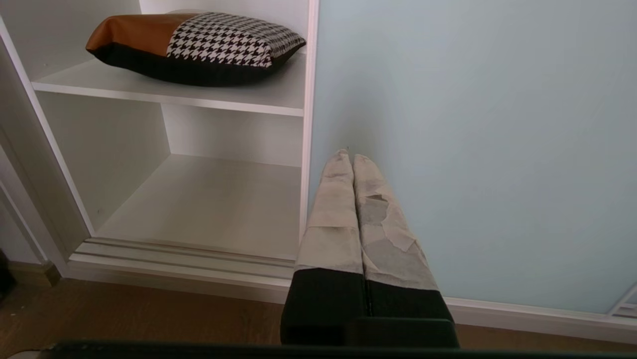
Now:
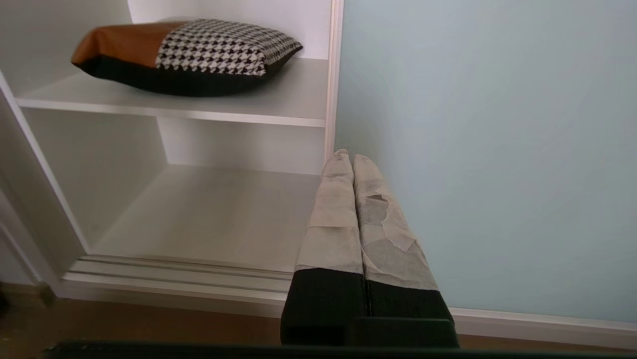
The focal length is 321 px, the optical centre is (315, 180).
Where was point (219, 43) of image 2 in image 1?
[227, 35]
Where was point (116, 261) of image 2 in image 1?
[120, 244]
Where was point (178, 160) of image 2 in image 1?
[180, 149]
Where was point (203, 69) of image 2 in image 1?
[212, 59]
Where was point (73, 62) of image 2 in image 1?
[88, 48]
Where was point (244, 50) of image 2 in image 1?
[251, 42]
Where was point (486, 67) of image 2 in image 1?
[479, 65]
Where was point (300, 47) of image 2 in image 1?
[304, 42]
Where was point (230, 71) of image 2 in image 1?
[237, 62]
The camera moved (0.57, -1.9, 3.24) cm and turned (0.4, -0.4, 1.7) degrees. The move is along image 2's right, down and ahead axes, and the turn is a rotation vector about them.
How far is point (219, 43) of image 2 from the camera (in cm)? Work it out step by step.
In image 1: (227, 35)
Lens distortion: small
Without the rotation = (227, 35) rotated by (-0.4, 0.4, -1.7) degrees = (225, 41)
Shift in x = 225 - 219 = 6 px, too small to triangulate
Estimated depth: about 63.5 cm
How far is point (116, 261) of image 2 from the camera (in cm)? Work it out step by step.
In image 1: (120, 244)
Lens distortion: small
Without the rotation = (120, 244) rotated by (-0.4, 0.4, -1.7) degrees = (125, 252)
Shift in x = 125 - 116 = 9 px, too small to triangulate
Estimated depth: about 86.7 cm
